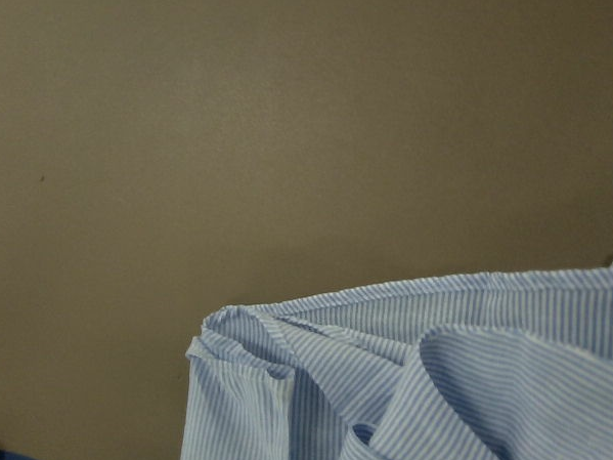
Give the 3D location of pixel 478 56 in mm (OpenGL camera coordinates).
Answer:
(75, 76, -207)

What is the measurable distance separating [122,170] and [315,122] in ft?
0.407

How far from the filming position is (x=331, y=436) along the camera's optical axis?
0.203m

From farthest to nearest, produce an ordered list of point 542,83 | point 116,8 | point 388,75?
point 116,8 → point 388,75 → point 542,83

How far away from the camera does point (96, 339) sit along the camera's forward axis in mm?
284

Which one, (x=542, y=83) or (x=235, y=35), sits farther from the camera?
(x=235, y=35)

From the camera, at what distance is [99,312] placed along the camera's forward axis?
28.4cm

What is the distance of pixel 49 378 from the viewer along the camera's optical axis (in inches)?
11.72

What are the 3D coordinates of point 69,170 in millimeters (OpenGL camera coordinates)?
(-150, 37, -296)

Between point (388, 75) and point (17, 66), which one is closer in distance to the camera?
point (388, 75)

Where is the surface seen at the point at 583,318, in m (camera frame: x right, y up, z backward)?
(0.105, -0.033, -0.181)

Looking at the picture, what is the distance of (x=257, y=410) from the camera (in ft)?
0.663

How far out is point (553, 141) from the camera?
0.195 m

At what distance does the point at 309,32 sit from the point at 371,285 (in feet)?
0.425

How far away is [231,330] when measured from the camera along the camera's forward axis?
228 millimetres

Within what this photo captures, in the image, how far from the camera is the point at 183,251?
10.33 inches

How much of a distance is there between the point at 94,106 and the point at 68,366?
16.2 cm

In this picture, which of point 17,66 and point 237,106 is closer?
point 237,106

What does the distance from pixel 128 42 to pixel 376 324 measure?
217 mm

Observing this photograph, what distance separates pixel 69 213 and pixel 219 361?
6.19 inches

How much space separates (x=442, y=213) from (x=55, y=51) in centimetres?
26.4

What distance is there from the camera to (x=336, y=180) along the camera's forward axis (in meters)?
0.230

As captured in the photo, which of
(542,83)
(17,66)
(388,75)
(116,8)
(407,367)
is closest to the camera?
(407,367)
